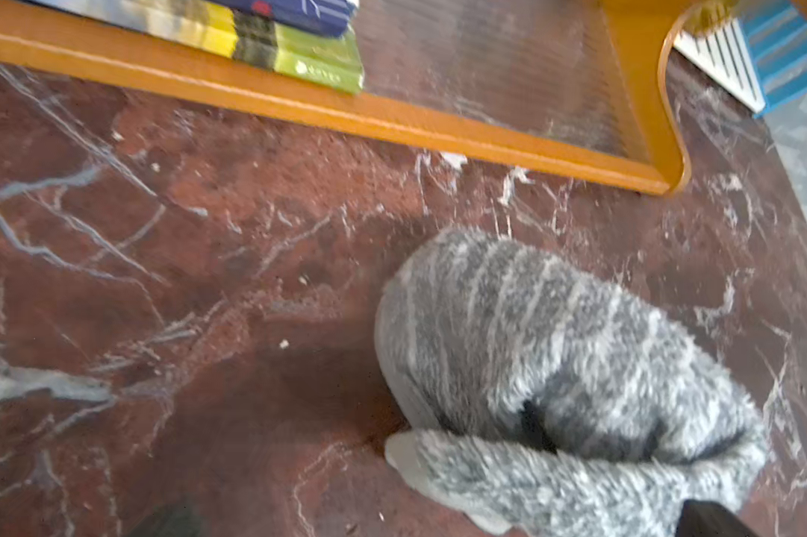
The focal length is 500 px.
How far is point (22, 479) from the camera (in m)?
0.14
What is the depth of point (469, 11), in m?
0.33
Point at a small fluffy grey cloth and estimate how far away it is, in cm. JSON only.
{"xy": [581, 422], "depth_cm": 15.9}
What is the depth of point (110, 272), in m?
0.16
